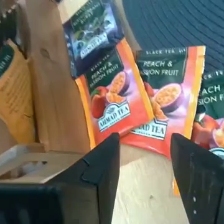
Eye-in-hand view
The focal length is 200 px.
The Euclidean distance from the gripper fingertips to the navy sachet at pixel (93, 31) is 5.4 in.
